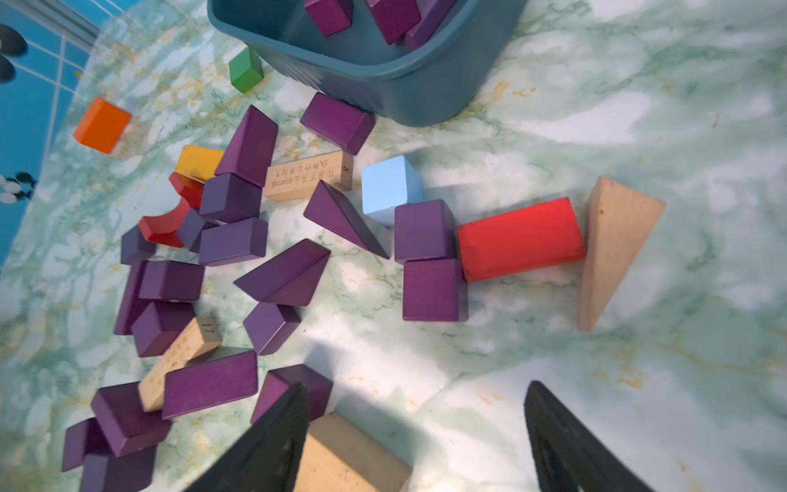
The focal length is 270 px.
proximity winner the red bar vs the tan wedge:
tan wedge
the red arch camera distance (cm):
25.0
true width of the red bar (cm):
3.1
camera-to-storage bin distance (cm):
15.2
